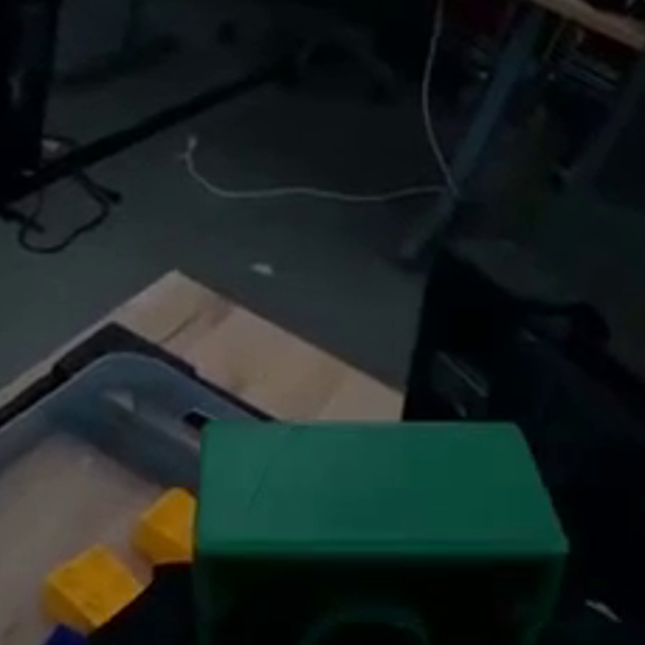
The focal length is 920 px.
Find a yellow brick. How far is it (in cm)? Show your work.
Pixel: (88, 590)
Edge pixels: (55, 618), (121, 561)
Apparent span = √((121 - 55)² + (618 - 561)²) = 87 px
Real span ≈ 3.9 cm
Distance from the camera = focal length × real span / apparent span = 920 × 3.9 / 87 = 41.2 cm
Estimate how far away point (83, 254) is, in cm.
214.6
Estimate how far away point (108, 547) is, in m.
0.45
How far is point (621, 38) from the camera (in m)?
1.96
